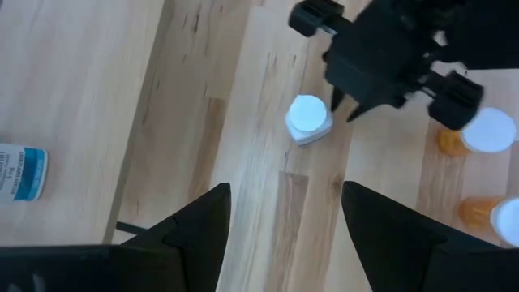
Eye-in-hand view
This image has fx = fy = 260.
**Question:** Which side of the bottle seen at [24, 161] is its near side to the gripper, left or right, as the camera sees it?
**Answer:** right

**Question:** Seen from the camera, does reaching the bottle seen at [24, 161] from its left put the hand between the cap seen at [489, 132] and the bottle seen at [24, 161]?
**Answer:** no

